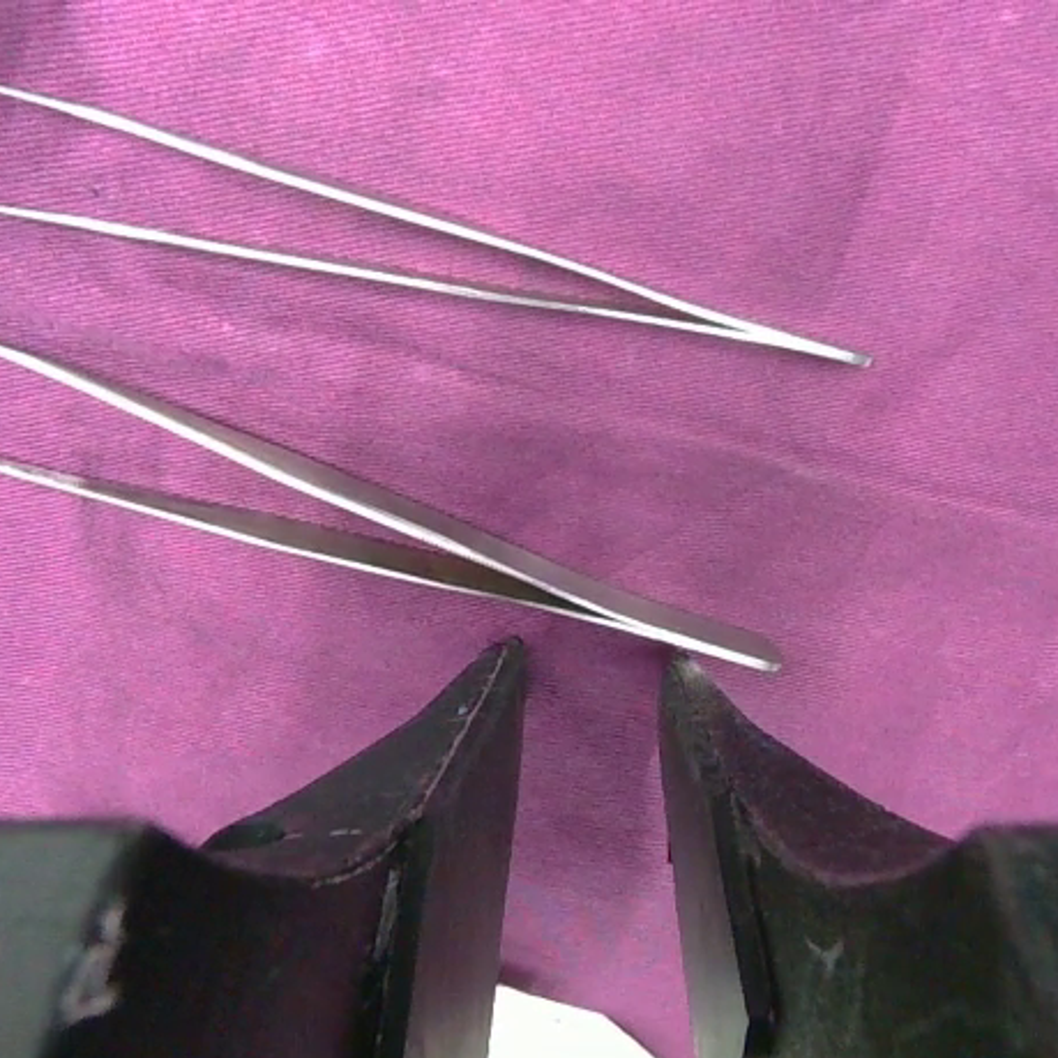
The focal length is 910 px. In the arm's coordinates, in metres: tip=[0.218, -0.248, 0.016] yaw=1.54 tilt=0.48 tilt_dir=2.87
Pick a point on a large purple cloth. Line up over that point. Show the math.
Large purple cloth: pixel (1038, 552)
Going straight down, the gripper lands at: (587, 673)
Gap right in the picture ≈ 0.074 m
Gap up in the picture ≈ 0.019 m
Picture right, in the arm's axes = (cos(yaw), sin(yaw)) = (cos(1.54), sin(1.54)) = (0.031, 1.000)
Picture up, in the arm's axes = (-sin(yaw), cos(yaw)) = (-1.000, 0.031)
Move = gap right × picture right + gap up × picture up = 0.074 × (0.031, 1.000) + 0.019 × (-1.000, 0.031) = (-0.017, 0.075) m
Target = tip + move = (0.218, -0.248) + (-0.017, 0.075) = (0.201, -0.173) m
Length of the move = √((-0.017)² + 0.075²) = 0.077 m
Lined up before moving (within 0.02 m)? 0.077 ≥ 0.02, so no
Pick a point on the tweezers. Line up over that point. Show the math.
Tweezers: pixel (473, 563)
Going straight down, the gripper lands at: (587, 673)
Gap right in the picture ≈ -0.018 m
Gap up in the picture ≈ 0.020 m
Picture right, in the arm's axes = (cos(yaw), sin(yaw)) = (cos(1.54), sin(1.54)) = (0.031, 1.000)
Picture up, in the arm's axes = (-sin(yaw), cos(yaw)) = (-1.000, 0.031)
Move = gap right × picture right + gap up × picture up = -0.018 × (0.031, 1.000) + 0.020 × (-1.000, 0.031) = (-0.021, -0.017) m
Target = tip + move = (0.218, -0.248) + (-0.021, -0.017) = (0.197, -0.265) m
Length of the move = √((-0.021)² + (-0.017)²) = 0.027 m
Lined up before moving (within 0.02 m)? 0.027 ≥ 0.02, so no
